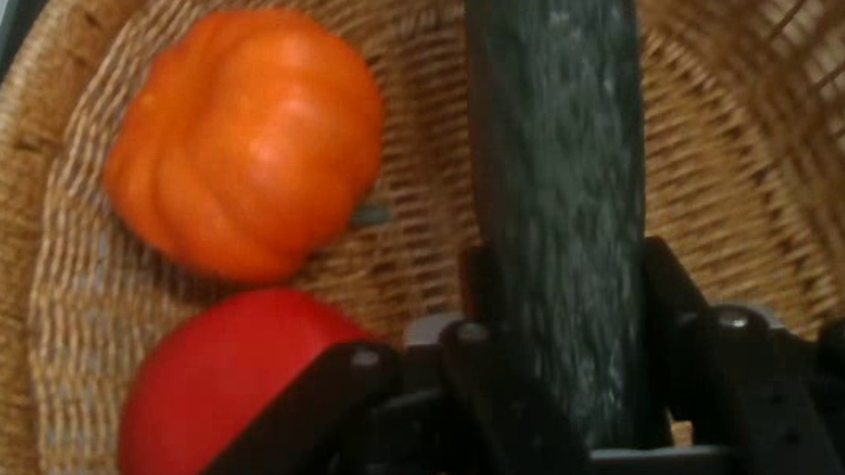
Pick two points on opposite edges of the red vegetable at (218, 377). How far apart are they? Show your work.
True span ≈ 5.9 cm
Opposite edges: (120, 459), (314, 299)
Apparent span = sqrt((314 - 120)^2 + (459 - 299)^2) = 251 px
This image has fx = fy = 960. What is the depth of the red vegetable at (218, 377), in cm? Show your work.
Depth = focal length * true span / apparent span = 960 * 5.9 / 251 = 22.6 cm
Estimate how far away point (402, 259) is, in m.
0.285
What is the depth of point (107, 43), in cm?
27.5
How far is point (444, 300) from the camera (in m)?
0.279
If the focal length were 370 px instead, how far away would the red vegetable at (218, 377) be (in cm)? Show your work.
Depth = focal length * true span / apparent span = 370 * 5.9 / 251 = 8.7 cm
